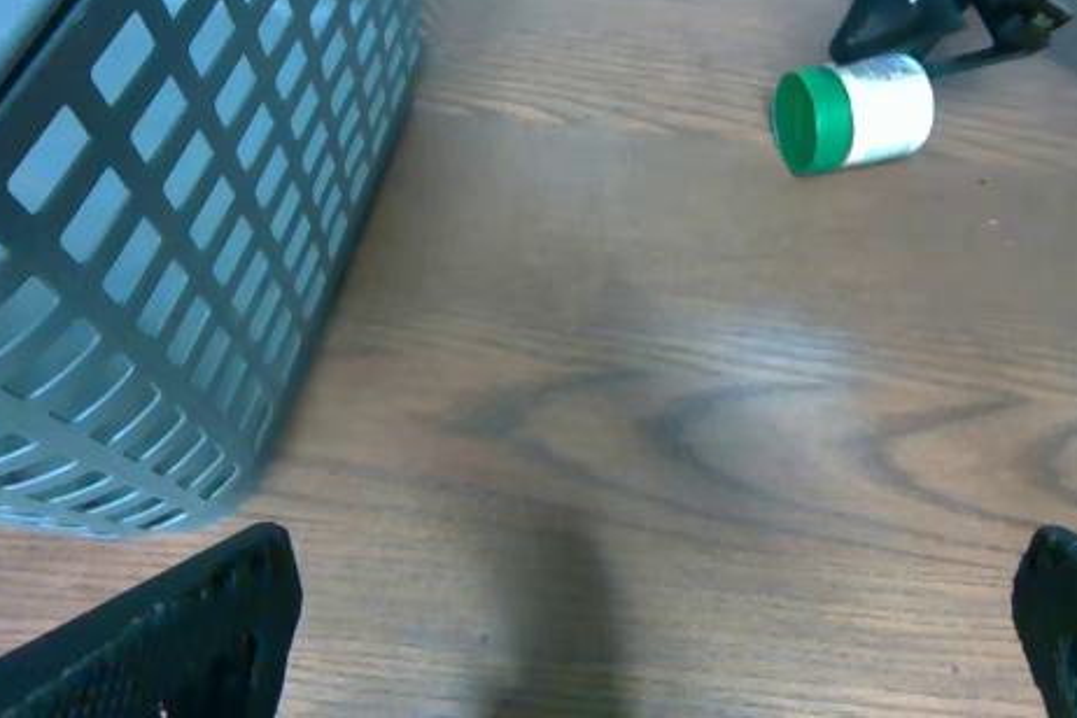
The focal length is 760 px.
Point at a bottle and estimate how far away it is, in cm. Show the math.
Position in the image: (856, 110)
Opposite edges: (775, 127), (934, 100)
Size in the image = sqrt((934 - 775)^2 + (127 - 100)^2) = 161 px
Actual size ≈ 9.8 cm
Distance from the camera = focal length * actual size / size in the image = 760 * 9.8 / 161 = 46.3 cm
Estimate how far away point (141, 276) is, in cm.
22.5
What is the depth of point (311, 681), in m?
0.33
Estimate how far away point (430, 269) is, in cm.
44.3
